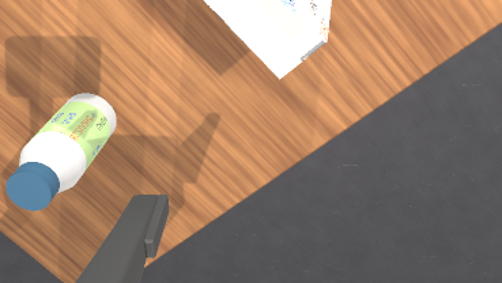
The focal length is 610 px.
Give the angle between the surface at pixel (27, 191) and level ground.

around 0 degrees

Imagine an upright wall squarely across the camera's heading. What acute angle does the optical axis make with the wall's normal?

around 58 degrees

